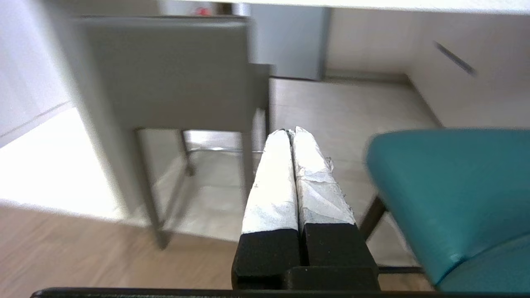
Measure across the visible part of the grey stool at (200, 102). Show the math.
Real span ≈ 47.5 cm
Opposite edges: (120, 133), (268, 78)
Span in pixels = √((268 - 120)² + (133 - 78)²) = 158 px
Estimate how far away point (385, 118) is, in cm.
187.1
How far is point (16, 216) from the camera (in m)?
1.15
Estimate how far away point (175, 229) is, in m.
1.10
